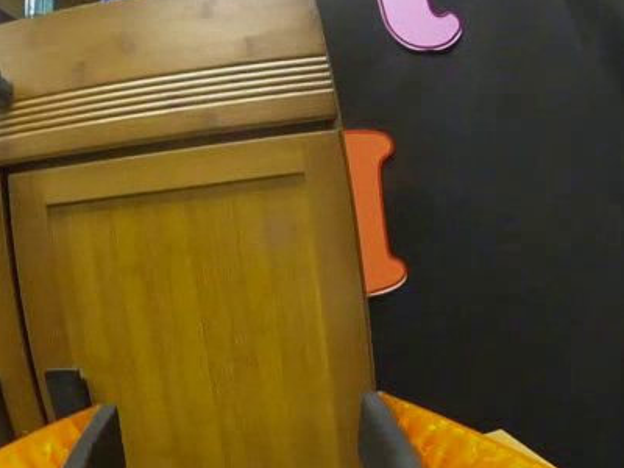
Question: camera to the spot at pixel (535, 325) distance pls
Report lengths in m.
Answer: It's roughly 0.827 meters from the lens.

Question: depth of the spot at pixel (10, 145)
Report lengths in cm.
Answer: 34.8 centimeters.

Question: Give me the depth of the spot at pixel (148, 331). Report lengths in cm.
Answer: Its depth is about 36.9 centimeters.

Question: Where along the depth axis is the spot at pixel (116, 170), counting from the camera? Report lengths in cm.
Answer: Approximately 36.3 centimeters.

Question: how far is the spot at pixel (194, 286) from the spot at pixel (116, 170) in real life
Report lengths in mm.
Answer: About 119 millimeters apart.

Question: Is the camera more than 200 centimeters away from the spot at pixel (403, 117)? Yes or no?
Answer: no

